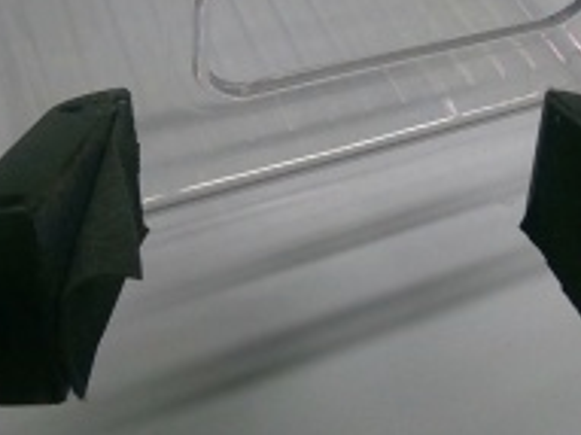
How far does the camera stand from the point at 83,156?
8.4 centimetres

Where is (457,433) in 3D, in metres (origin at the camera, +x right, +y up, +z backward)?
(0.034, -0.044, -0.137)

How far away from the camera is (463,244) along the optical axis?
157mm

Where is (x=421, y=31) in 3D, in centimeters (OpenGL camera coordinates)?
(3.7, 5.3, -18.3)

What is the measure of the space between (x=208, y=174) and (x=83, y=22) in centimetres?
6.5

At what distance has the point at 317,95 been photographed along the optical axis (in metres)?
0.165

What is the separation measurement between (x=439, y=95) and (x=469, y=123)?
0.011 meters

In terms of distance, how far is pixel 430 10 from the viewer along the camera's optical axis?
0.616 feet

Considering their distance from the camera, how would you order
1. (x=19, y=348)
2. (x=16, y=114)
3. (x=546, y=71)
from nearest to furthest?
(x=19, y=348), (x=16, y=114), (x=546, y=71)

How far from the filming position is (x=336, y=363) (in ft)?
0.460

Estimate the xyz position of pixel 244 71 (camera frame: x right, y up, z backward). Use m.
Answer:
(-0.012, 0.038, -0.169)

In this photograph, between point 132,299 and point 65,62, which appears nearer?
point 65,62

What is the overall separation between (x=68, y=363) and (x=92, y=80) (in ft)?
0.142

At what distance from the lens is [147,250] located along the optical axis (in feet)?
0.479

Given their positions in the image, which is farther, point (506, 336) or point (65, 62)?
point (506, 336)

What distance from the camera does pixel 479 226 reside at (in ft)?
0.523

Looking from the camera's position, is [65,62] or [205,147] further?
[205,147]

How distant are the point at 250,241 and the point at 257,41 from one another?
0.058 m

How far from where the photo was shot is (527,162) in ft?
0.557

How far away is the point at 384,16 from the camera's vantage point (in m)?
0.184

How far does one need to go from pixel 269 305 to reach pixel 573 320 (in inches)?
2.76

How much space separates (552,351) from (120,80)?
109 mm

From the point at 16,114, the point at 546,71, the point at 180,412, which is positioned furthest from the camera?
the point at 546,71
